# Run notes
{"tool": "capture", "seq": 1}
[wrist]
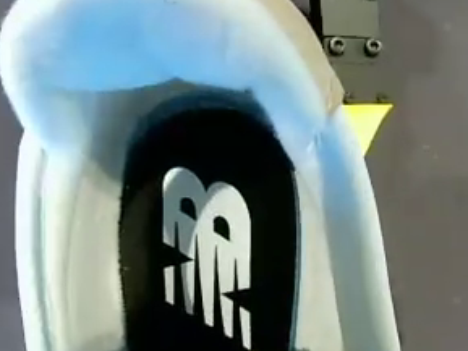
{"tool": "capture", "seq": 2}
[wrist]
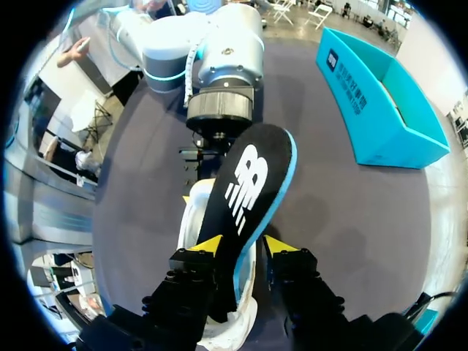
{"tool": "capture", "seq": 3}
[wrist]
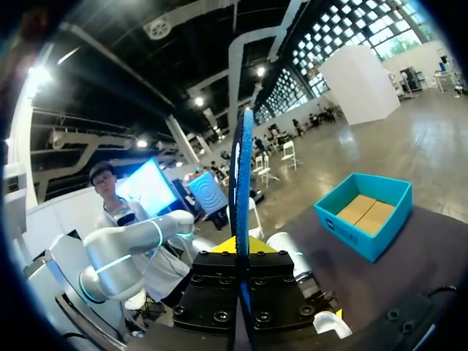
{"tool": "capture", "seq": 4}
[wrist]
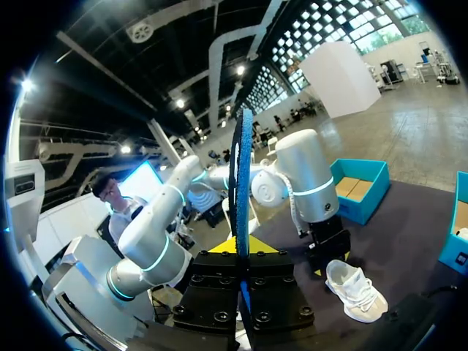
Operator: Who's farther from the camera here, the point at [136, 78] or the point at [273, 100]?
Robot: point at [273, 100]
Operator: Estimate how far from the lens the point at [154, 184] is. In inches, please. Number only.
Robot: 69.6
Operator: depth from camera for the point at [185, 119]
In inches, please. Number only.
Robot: 271.2
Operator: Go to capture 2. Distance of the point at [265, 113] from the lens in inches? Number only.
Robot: 11.5
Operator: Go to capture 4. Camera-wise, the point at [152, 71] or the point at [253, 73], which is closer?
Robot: point at [152, 71]
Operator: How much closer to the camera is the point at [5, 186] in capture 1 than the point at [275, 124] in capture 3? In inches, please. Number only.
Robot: 284.0
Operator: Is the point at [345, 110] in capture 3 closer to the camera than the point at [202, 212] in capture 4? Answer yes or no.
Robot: No
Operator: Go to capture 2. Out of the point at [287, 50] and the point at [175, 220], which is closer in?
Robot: point at [175, 220]
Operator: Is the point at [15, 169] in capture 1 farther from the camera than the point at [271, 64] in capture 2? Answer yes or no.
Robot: No
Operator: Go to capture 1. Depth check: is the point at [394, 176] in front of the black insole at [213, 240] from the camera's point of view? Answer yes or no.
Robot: No
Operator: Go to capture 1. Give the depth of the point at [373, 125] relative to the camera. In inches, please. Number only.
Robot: 4.0
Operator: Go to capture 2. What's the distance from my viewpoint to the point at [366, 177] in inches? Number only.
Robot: 9.1
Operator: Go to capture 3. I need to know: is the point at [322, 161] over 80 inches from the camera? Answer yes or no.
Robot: Yes
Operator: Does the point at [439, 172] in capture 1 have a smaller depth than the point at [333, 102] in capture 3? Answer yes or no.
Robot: Yes
